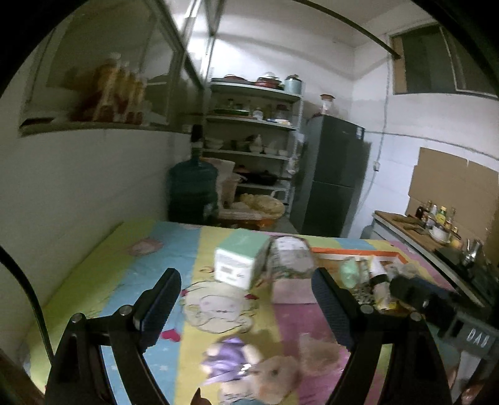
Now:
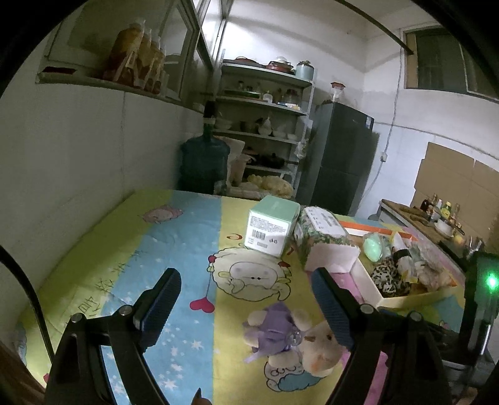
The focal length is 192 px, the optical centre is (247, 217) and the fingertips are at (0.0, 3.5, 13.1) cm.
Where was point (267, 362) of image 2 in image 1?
[220, 388]
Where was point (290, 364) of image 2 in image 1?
[241, 391]
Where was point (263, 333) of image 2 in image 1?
[216, 363]
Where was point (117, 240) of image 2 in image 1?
[103, 273]
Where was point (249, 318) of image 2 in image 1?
[208, 349]
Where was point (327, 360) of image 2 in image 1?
[273, 392]
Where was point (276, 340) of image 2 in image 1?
[227, 371]
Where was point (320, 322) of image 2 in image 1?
[269, 357]
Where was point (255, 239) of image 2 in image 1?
[224, 274]
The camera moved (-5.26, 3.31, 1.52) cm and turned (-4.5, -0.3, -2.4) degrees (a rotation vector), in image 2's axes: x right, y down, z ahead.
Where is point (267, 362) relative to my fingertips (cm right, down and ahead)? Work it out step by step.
Same point in image 1: (220, 388)
Lens distortion: too large to triangulate
Depth by eye ≈ 14.2 cm
Right of the camera ≈ 1.9 cm
Down from the camera ≈ 13.8 cm
From the fingertips = (right, down, depth) − fingertips = (1.9, 13.8, 14.2) − (0.0, 3.5, 13.1) = (1.9, 10.3, 1.1) cm
Would the fingertips close on that exact spot? no
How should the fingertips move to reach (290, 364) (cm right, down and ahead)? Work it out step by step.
Same point in image 1: (241, 391)
Lens distortion: too large to triangulate
Depth by eye ≈ 13.4 cm
Right of the camera ≈ 3.9 cm
Down from the camera ≈ 13.5 cm
From the fingertips = (right, down, depth) − fingertips = (3.9, 13.5, 13.4) − (0.0, 3.5, 13.1) = (3.9, 10.0, 0.3) cm
Would the fingertips close on that exact spot? no
